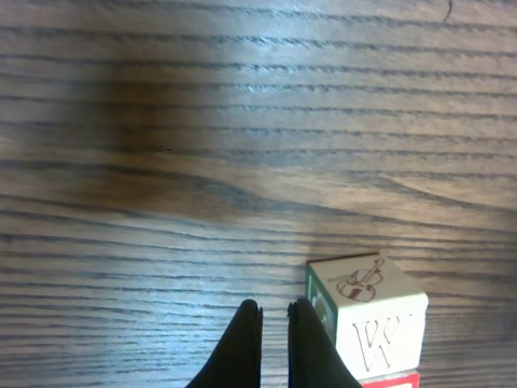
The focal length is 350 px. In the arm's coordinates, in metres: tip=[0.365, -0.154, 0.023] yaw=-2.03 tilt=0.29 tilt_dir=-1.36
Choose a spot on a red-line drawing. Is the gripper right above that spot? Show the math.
Red-line drawing: pixel (357, 285)
Going straight down, the gripper lands at: (249, 266)
Offset right in the image ≈ 0.033 m
Offset up in the image ≈ -0.001 m
Image right, in the arm's axes = (cos(yaw), sin(yaw)) = (cos(-2.03), sin(-2.03)) = (-0.443, -0.896)
Image up, in the arm's axes = (-sin(yaw), cos(yaw)) = (0.896, -0.443)
Move = offset right × image right + offset up × image up = 0.033 × (-0.443, -0.896) + (-0.001) × (0.896, -0.443) = (-0.016, -0.029) m
Goal = tip + move = (0.365, -0.154) + (-0.016, -0.029) = (0.349, -0.183) m
Distance to move = √((-0.016)² + (-0.029)²) = 0.033 m
Lined up (within 0.02 m)? 0.033 ≥ 0.02, so no
